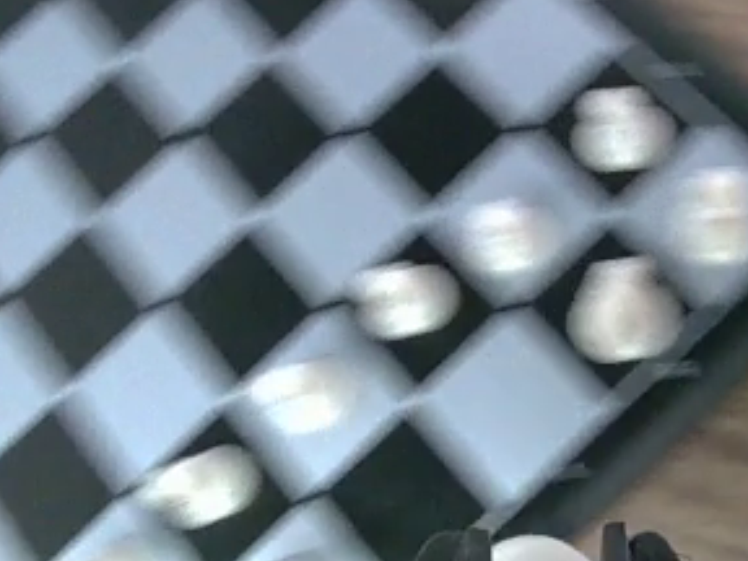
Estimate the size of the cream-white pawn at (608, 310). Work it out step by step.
Real size ≈ 2.5 cm
Edges: (570, 310), (679, 310)
Apparent size = 679 − 570 = 109 px
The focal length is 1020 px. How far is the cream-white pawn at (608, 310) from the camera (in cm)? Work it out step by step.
Depth = focal length × real size ÷ apparent size = 1020 × 2.5 ÷ 109 = 23.4 cm
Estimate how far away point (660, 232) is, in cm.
23.3
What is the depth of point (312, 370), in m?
0.233
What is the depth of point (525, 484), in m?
0.221
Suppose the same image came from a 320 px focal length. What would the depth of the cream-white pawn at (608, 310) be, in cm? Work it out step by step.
Depth = focal length × real size ÷ apparent size = 320 × 2.5 ÷ 109 = 7.3 cm
